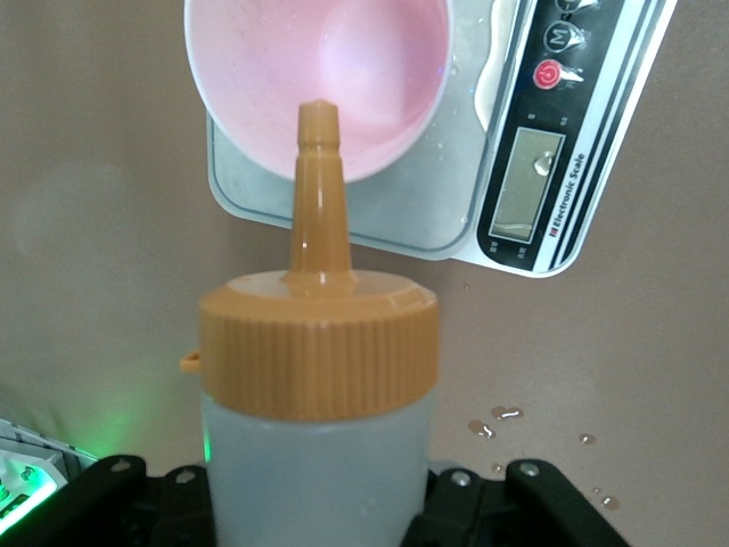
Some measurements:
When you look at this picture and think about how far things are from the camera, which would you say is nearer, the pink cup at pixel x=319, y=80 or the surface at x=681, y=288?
pink cup at pixel x=319, y=80

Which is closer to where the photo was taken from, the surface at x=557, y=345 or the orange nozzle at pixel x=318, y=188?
orange nozzle at pixel x=318, y=188

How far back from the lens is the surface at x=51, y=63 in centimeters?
28.3

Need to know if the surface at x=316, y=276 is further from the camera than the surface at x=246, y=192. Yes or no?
no

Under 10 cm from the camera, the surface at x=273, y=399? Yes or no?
yes

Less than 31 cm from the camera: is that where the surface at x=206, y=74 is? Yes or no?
yes

